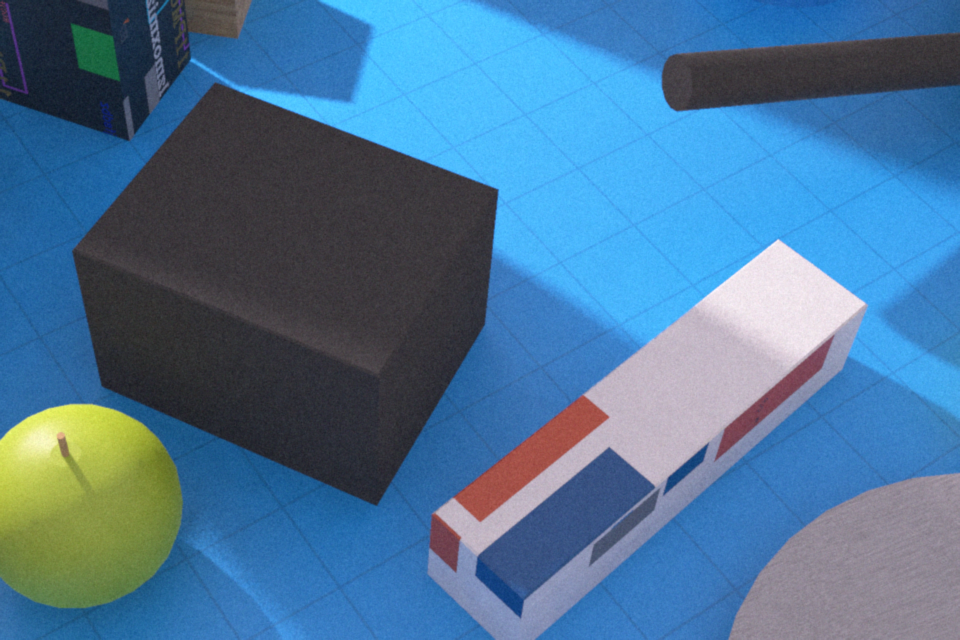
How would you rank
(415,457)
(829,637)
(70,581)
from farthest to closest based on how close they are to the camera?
(415,457)
(829,637)
(70,581)

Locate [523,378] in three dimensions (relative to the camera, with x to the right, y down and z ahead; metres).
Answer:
(0.016, 0.022, 0.588)

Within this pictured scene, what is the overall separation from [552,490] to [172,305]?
13.8 cm

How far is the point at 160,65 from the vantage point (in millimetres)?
655

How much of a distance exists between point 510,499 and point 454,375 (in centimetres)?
8.9

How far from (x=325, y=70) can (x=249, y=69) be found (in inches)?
1.29

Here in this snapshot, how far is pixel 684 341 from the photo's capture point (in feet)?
1.810

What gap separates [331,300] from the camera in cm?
50.6

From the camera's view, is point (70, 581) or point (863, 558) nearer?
point (70, 581)

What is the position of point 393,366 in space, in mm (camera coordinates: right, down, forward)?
(-28, 15, 500)

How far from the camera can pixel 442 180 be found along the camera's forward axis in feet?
1.778

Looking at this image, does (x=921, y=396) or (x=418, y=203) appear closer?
(x=418, y=203)

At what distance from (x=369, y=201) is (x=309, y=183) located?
0.022 metres

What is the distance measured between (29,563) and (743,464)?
25.1cm

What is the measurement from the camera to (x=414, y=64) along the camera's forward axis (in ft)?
2.265

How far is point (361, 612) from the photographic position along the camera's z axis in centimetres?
52.3

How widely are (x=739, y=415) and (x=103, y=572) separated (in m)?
0.215

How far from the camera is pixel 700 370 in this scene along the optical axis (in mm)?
544

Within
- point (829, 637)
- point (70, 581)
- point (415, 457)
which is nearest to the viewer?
point (70, 581)

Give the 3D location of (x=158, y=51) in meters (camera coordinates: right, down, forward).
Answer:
(-0.133, -0.111, 0.649)

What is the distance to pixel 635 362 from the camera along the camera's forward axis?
544mm

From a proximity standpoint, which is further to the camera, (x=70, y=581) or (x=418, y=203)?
(x=418, y=203)

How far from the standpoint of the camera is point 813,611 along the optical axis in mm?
518
